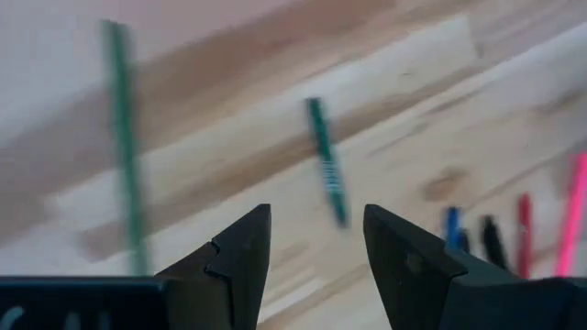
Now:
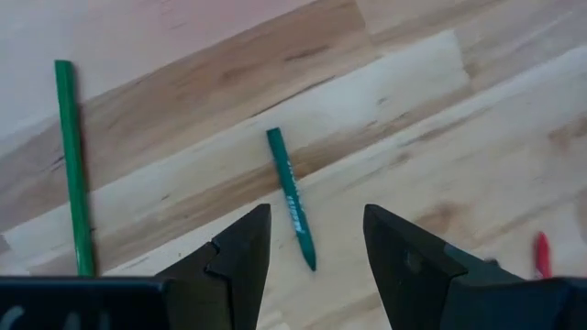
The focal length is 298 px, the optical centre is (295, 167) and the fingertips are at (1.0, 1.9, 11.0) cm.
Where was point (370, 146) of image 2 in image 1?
[394, 116]
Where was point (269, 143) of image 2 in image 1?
[310, 110]
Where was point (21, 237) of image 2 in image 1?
[73, 203]
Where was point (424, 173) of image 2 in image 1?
[436, 142]
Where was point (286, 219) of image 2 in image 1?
[322, 182]
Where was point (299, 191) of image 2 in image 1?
[334, 155]
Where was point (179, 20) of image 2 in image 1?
out of view
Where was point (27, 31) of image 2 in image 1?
out of view
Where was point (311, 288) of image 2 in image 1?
[341, 245]
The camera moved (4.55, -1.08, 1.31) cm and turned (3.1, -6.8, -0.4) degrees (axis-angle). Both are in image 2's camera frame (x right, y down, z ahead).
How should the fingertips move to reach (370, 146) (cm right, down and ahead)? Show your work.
In image 1: (394, 116)
Lens distortion: small
Without the rotation = (394, 116) rotated by (-3.1, 6.8, 0.4) degrees = (434, 131)
Disparity in x = 434 - 370 = 64 px
Pixels from centre = 434 - 295 = 139 px
Depth = (focal length * move right - pixels from centre * move ahead) / disparity = (298 * 4.55 - 139 * 1.31) / 64 = (1355.9 - 182.09) / 64 = 1173.81 / 64 = 18.3 cm
Right of the camera = (x - centre x) * depth / focal length = (370 - 295) * 18.3 / 298 = 4.6 cm
Down from the camera = (y - centre y) * depth / focal length = (146 - 167) * 18.3 / 298 = -1.3 cm
Offset = (right, down, depth) - fingertips = (4.6, -1.3, 18.3) - (1.0, 1.9, 11.0) = (3.6, -3.2, 7.3) cm
Would closing now pinch that exact spot? no
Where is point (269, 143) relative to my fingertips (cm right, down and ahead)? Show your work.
In image 1: (310, 110)
Lens distortion: small
Without the rotation = (310, 110) rotated by (-3.1, 6.8, 0.4) degrees = (346, 126)
Disparity in x = 346 - 269 = 77 px
Pixels from centre = 346 - 295 = 51 px
Depth = (focal length * move right - pixels from centre * move ahead) / disparity = (298 * 4.55 - 51 * 1.31) / 77 = (1355.9 - 66.81) / 77 = 1289.09 / 77 = 16.7 cm
Right of the camera = (x - centre x) * depth / focal length = (269 - 295) * 16.7 / 298 = -1.5 cm
Down from the camera = (y - centre y) * depth / focal length = (143 - 167) * 16.7 / 298 = -1.3 cm
Offset = (right, down, depth) - fingertips = (-1.5, -1.3, 16.7) - (1.0, 1.9, 11.0) = (-2.5, -3.2, 5.7) cm
Would closing now pinch that exact spot? no
